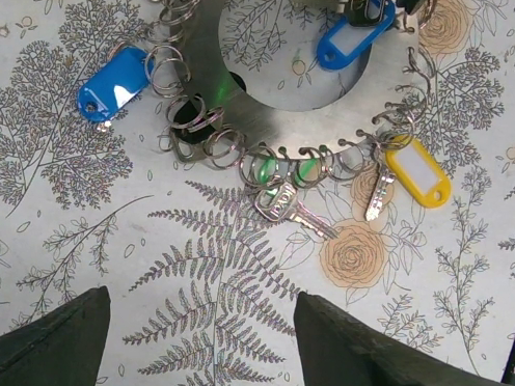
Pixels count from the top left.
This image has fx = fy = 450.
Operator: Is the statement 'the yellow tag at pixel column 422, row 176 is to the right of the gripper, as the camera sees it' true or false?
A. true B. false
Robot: A.
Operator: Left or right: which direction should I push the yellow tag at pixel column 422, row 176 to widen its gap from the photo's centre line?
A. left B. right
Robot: B.
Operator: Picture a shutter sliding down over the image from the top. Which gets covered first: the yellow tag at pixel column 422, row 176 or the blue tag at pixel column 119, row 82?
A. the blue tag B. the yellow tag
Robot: A.
